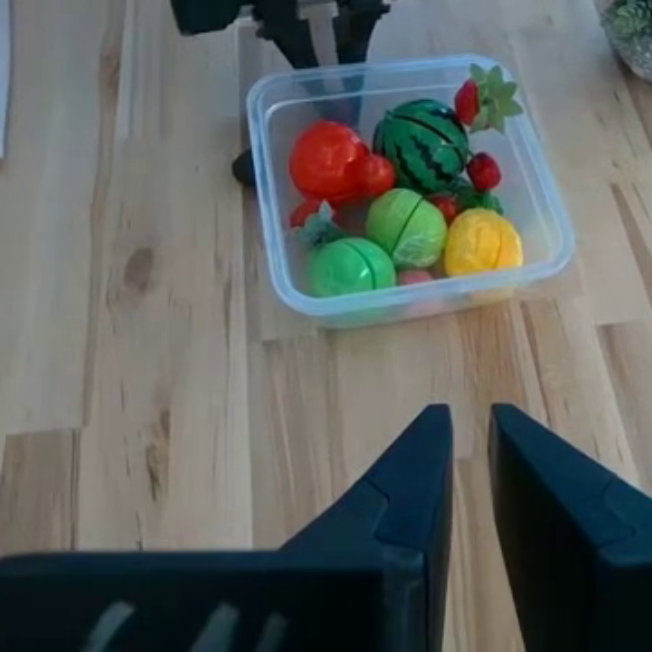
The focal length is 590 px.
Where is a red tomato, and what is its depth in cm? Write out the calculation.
Pixel: (328, 145)
Endpoints: (318, 198), (336, 124)
Span in pixels = √((336 - 318)² + (198 - 124)²) = 76 px
Physical span ≈ 5.3 cm
Distance = focal length · physical span / span in pixels = 590 · 5.3 / 76 = 41.1 cm
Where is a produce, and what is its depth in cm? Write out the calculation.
Pixel: (404, 220)
Endpoints: (378, 199), (437, 258)
Span in pixels = √((437 - 378)² + (258 - 199)²) = 83 px
Physical span ≈ 5.4 cm
Distance = focal length · physical span / span in pixels = 590 · 5.4 / 83 = 38.4 cm
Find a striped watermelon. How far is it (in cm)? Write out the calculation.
Pixel: (421, 134)
Endpoints: (398, 108), (451, 185)
Span in pixels = √((451 - 398)² + (185 - 108)²) = 93 px
Physical span ≈ 6.4 cm
Distance = focal length · physical span / span in pixels = 590 · 6.4 / 93 = 40.6 cm
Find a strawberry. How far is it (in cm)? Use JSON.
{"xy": [480, 165], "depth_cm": 40.1}
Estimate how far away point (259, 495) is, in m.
0.338
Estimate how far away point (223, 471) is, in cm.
34.2
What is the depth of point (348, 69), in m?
0.402
